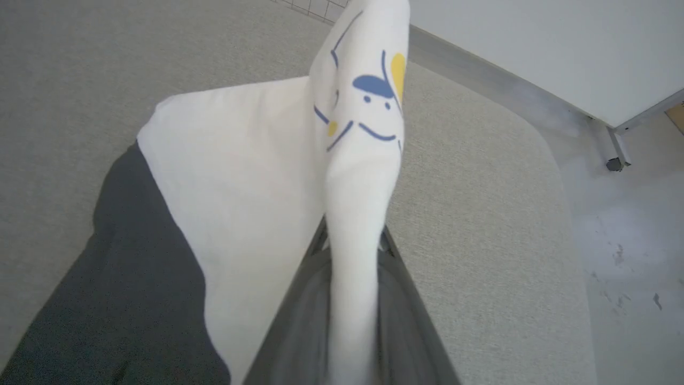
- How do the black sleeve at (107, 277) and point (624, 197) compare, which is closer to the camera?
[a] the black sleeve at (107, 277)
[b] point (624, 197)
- a
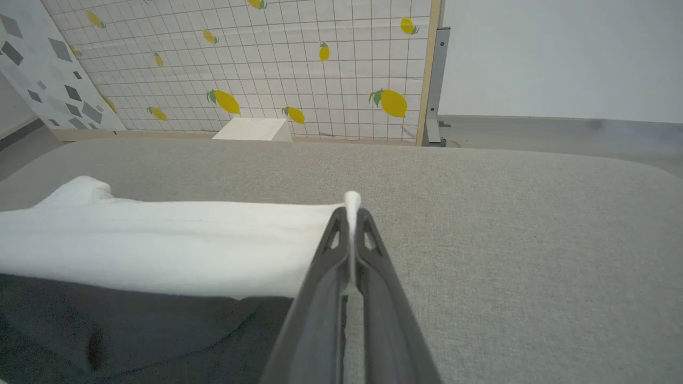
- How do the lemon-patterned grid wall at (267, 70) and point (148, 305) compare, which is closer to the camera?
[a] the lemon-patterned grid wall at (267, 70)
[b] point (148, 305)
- b
